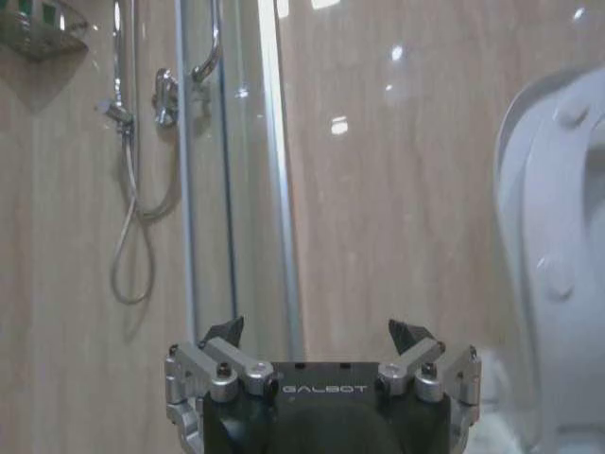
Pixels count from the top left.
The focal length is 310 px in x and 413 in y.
Please determine how far apart point (405, 221) and point (306, 95) are. I need it in centimetres.
36.4 centimetres
Please determine how far apart point (423, 94) and point (31, 323) are. I need it in centimetres.
112.5 centimetres
Please determine how far apart point (29, 349) and point (64, 177) are. I need it in centimetres.
35.5 centimetres
What's the depth of point (29, 349) in this frame in centimetres?
80.2 centimetres
Where along the depth axis is point (64, 177), counting from the camera in centimetres?
83.7 centimetres
Estimate the camera's range to point (405, 221). I need it in centimetres.
73.2 centimetres
Point (423, 94): more than 100 centimetres from the lens or not? Write 1 for yes and 0 for no.
0
